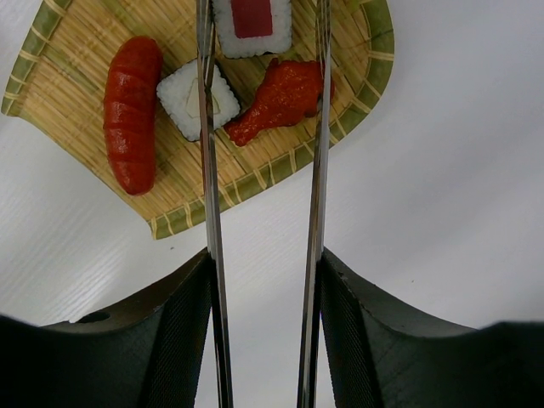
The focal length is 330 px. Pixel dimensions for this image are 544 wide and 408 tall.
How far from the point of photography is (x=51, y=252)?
0.281 m

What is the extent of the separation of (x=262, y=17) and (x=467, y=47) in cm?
14.1

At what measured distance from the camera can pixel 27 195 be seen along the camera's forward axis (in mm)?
255

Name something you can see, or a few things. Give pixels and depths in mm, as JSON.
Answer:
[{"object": "sushi roll", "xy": [251, 21], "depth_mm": 181}, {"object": "red sausage", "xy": [132, 110], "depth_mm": 188}, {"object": "white rice block", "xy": [191, 102], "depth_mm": 198}, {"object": "woven yellow tray", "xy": [88, 146], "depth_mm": 216}]

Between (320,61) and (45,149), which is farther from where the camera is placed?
(45,149)

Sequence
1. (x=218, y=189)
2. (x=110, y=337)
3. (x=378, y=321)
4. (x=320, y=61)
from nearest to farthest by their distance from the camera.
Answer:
(x=110, y=337) → (x=378, y=321) → (x=320, y=61) → (x=218, y=189)

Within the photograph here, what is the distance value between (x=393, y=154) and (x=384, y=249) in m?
0.089

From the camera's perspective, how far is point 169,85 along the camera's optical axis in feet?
0.634

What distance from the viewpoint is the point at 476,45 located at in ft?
0.721

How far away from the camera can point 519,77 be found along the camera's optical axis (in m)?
0.231

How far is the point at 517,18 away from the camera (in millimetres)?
213

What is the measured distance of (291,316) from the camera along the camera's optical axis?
33.0 cm

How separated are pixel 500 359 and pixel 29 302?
0.376m

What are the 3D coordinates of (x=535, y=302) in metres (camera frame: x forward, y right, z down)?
(0.338, 0.271, 0.098)

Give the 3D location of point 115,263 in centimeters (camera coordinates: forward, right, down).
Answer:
(28.9, -13.7, 4.9)

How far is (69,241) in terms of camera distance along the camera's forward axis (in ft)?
0.908

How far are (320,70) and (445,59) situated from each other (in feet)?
0.312

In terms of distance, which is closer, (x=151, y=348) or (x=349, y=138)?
(x=151, y=348)
